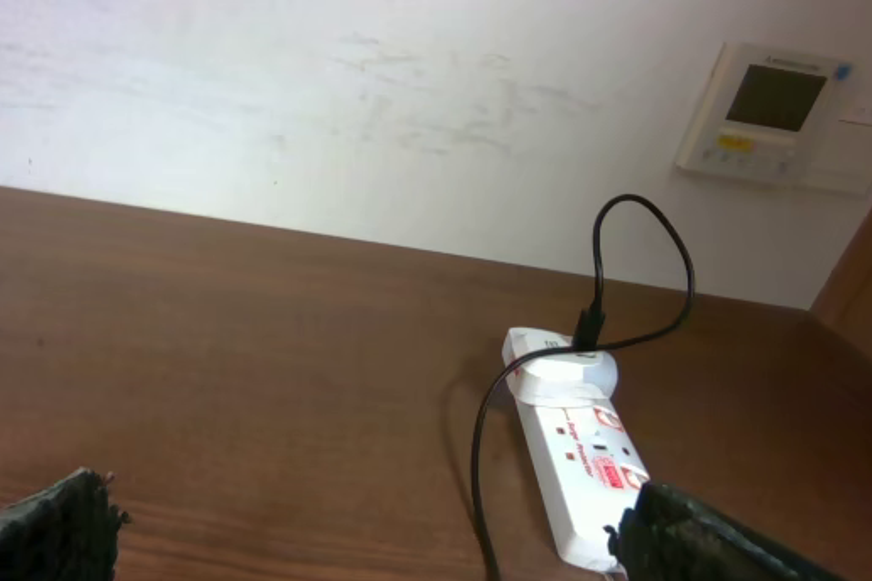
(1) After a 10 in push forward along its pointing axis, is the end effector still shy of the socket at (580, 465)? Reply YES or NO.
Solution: NO.
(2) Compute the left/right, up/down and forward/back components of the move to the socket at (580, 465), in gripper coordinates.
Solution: 4.8 in to the right, 5.9 in down, 7.2 in forward.
